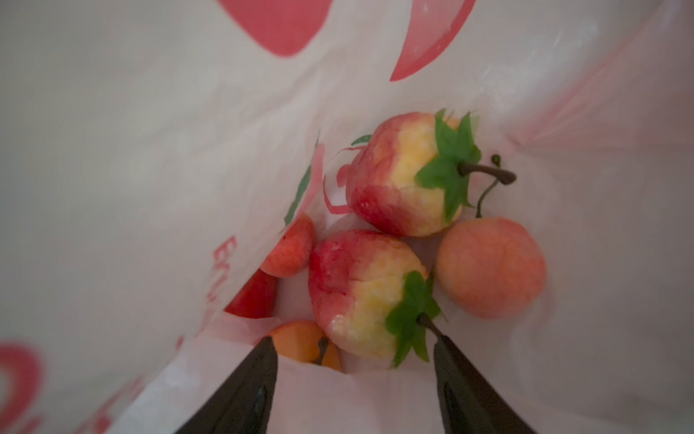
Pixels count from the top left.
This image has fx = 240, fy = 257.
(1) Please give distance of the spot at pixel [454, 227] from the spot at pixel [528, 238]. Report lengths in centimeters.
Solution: Around 3.2 cm.
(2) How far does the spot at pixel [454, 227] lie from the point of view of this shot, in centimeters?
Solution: Maybe 12.8 cm.
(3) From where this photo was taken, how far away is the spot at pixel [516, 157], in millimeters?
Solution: 123 mm from the camera.
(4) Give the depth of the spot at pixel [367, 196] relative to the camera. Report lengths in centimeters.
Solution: Estimated at 13.5 cm.
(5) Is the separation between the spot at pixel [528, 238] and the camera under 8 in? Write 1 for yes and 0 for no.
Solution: 1
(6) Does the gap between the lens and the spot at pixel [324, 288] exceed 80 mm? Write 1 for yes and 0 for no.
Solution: 1
